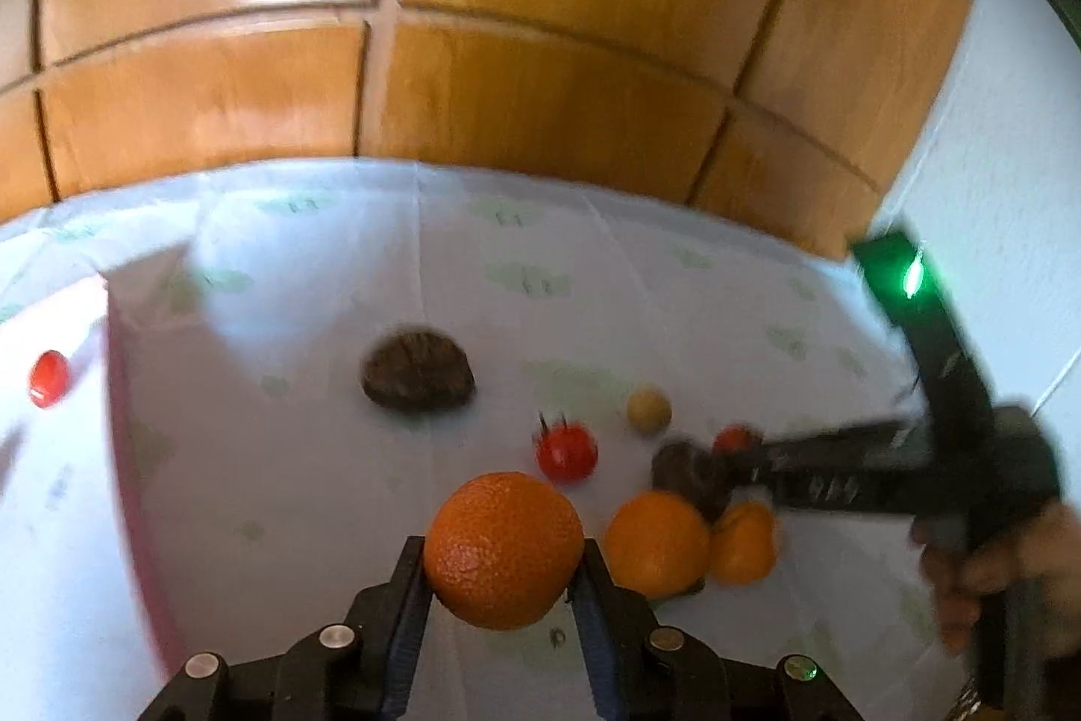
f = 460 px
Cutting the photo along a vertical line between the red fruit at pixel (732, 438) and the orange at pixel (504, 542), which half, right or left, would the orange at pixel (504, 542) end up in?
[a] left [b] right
[a]
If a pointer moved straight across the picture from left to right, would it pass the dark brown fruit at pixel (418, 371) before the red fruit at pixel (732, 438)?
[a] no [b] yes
[b]
